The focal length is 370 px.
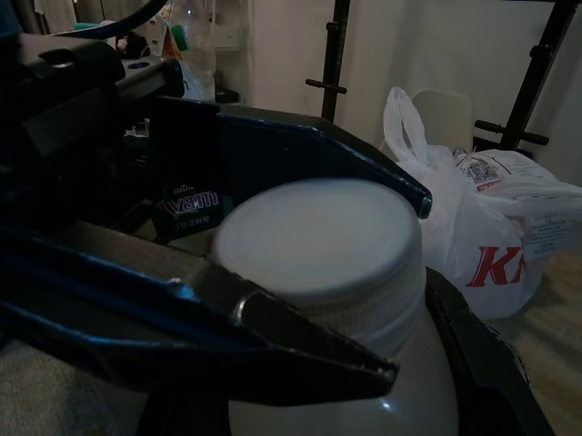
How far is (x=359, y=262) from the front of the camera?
62 millimetres

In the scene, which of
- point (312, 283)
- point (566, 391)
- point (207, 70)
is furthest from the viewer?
point (207, 70)

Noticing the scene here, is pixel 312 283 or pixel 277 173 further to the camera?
pixel 277 173

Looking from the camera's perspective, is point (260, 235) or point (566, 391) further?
point (566, 391)

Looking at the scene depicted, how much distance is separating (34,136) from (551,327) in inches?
17.20

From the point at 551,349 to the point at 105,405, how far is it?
37.6 centimetres

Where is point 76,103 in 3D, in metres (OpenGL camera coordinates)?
(-0.048, 0.025, -0.083)

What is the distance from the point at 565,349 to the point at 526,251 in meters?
0.11

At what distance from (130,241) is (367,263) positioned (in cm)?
4.2

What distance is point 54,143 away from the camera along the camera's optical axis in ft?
0.25

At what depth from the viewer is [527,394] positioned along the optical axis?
6.2 cm

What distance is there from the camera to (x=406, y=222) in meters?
0.07

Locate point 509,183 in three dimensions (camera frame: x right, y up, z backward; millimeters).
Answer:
(208, 29, -351)

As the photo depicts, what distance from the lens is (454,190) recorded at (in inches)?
13.37

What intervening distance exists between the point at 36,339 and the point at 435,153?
397 millimetres

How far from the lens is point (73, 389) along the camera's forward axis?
0.27m

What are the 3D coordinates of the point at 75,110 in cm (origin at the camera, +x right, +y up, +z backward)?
(-4.8, 2.3, -8.3)

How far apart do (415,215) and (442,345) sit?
2.5cm

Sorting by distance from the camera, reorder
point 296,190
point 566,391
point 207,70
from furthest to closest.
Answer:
1. point 207,70
2. point 566,391
3. point 296,190

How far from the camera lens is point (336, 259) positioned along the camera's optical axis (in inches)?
2.47

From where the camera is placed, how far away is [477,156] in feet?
1.29

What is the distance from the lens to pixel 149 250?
0.209ft

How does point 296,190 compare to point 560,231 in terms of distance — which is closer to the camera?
point 296,190
